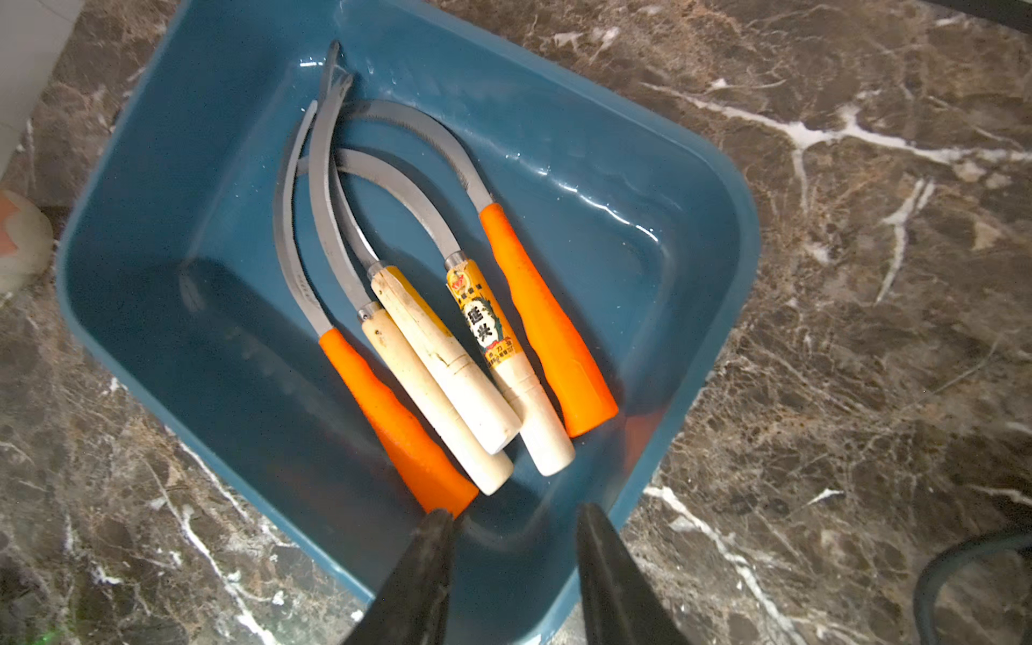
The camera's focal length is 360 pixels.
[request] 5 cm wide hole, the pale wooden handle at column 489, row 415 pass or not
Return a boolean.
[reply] True
